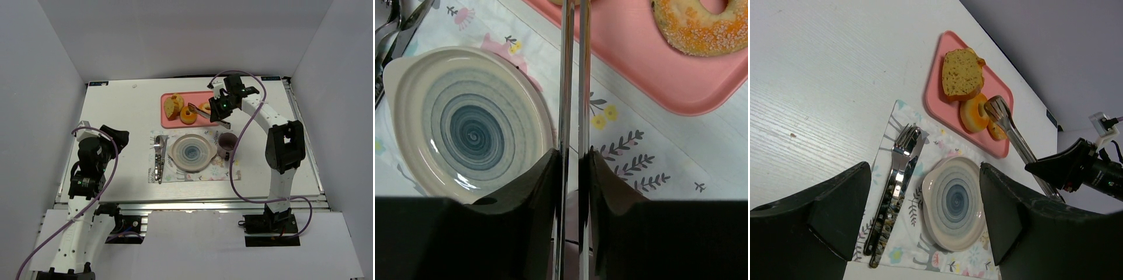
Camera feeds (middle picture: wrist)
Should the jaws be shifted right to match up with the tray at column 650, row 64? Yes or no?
yes
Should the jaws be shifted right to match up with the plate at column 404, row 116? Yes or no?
no
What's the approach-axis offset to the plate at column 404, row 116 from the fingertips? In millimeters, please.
The plate at column 404, row 116: 106 millimeters.
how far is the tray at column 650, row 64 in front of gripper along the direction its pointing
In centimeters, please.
The tray at column 650, row 64 is 9.7 centimeters ahead.
